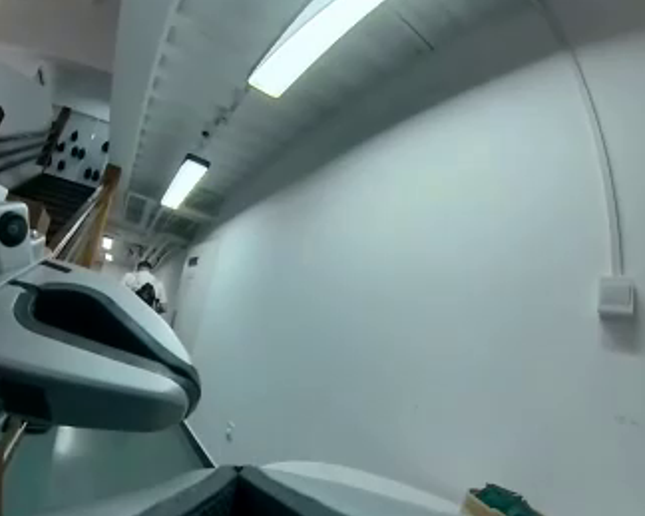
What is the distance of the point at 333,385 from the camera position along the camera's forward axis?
125.5 cm

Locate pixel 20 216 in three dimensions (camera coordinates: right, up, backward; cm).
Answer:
(-15.0, 3.1, -10.7)

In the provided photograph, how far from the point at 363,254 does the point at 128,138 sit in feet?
7.22

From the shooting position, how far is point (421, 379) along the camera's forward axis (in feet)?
3.16

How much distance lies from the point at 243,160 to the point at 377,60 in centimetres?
160.5

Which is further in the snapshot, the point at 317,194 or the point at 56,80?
the point at 56,80

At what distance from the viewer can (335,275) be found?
4.983ft

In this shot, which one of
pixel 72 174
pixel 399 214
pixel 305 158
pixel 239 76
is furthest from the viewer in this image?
pixel 72 174

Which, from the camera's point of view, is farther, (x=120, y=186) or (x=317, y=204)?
(x=120, y=186)

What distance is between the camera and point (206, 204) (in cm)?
367.3

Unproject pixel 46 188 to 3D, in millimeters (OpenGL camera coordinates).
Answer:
(-4152, 1355, -3489)

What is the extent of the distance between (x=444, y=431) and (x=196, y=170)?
247.5 cm

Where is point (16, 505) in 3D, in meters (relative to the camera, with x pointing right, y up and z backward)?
(-1.461, -1.188, -0.644)

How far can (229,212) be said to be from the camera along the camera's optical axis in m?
3.32

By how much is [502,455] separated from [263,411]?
1.29 m

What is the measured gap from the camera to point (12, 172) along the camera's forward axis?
8.978 ft

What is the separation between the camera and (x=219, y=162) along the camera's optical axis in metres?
2.89

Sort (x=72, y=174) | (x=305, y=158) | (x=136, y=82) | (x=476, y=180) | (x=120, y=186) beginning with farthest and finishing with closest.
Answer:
(x=72, y=174), (x=120, y=186), (x=305, y=158), (x=136, y=82), (x=476, y=180)

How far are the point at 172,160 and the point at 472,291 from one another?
300.9 centimetres

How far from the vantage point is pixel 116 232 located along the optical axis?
4.10 meters

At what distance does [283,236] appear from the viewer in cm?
209.1

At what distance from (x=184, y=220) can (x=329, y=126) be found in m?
2.96

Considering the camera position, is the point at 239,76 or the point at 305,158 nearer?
the point at 239,76
